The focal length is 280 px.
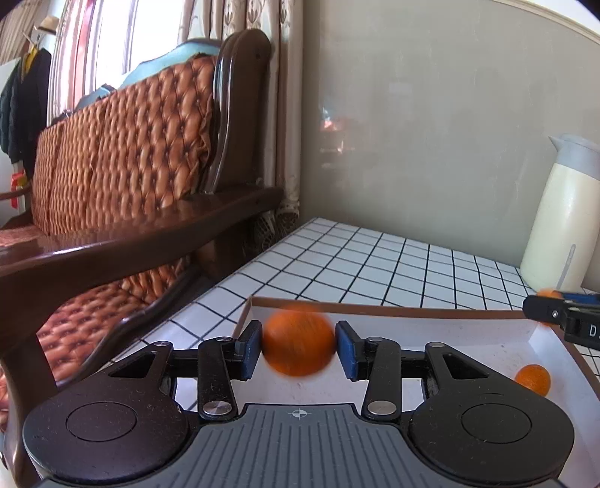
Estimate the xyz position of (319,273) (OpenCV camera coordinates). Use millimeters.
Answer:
(26, 18, 390)

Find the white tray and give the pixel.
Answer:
(430, 337)

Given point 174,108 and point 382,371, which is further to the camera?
point 174,108

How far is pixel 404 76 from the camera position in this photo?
17.21 inches

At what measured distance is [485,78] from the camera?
36.2cm

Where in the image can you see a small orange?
[531, 378]

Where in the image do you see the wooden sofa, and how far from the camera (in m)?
(131, 150), 0.531 m

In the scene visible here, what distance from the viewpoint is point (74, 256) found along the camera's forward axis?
0.207m

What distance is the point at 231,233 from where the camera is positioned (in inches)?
19.49

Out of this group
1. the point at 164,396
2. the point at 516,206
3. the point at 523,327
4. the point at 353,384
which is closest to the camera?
the point at 164,396

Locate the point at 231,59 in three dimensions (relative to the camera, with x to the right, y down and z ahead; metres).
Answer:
(-0.122, -0.359, 0.398)

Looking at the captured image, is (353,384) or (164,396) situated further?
(353,384)

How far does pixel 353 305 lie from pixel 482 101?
476 mm

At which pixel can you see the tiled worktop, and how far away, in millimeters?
(374, 262), 424 millimeters

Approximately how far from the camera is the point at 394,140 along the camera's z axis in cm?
50.2

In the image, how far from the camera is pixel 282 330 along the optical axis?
12.8 cm

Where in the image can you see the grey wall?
[430,131]

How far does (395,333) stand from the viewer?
246 mm

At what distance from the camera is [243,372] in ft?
0.320

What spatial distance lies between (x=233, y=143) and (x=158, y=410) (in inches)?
19.34

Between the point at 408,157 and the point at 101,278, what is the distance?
54.5 centimetres

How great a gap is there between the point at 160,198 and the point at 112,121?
376 mm
